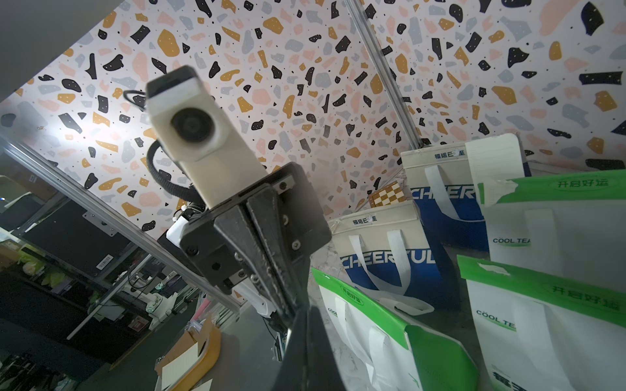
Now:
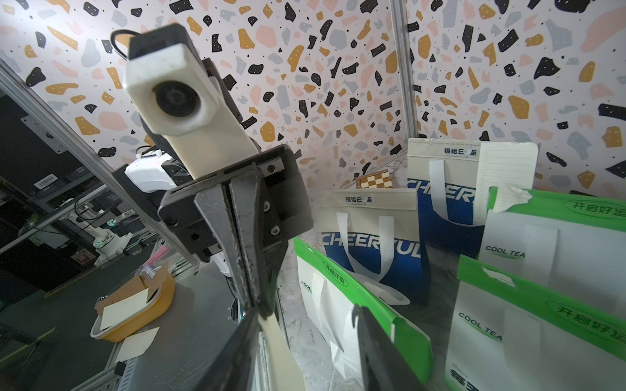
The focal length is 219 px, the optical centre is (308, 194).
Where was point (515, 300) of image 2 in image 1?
[515, 288]
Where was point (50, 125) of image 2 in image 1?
[104, 215]
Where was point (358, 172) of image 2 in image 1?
[371, 188]
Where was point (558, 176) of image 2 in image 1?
[567, 148]
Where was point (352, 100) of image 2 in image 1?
[348, 126]
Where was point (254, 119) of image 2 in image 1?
[264, 167]
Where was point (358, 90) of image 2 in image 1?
[351, 116]
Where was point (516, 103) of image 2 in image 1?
[501, 91]
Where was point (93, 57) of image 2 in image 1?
[130, 153]
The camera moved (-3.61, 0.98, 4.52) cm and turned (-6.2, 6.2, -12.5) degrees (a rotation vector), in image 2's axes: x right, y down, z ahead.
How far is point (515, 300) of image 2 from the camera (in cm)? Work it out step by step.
Match in image 1: (515, 288)
Lens distortion: small
With the camera's turn undone = (515, 288) rotated by (6.2, -6.2, 12.5) degrees = (448, 289)
Shift in x = 448 - 515 = -67 px
Pixels from centre = 448 - 308 = 140 px
Depth = (focal length * move right - pixels from centre * move ahead) / shift = (219 * (-3.61) - 140 * 4.52) / (-67) = (-790.59 - 632.8) / (-67) = -1423.39 / (-67) = 21.2 cm
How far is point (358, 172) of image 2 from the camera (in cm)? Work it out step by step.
Match in image 1: (371, 188)
Lens distortion: small
With the camera's turn undone = (371, 188) rotated by (6.2, -6.2, 12.5) degrees = (349, 176)
Shift in x = 349 - 358 = -9 px, too small to triangulate
Depth by eye ≈ 94.9 cm
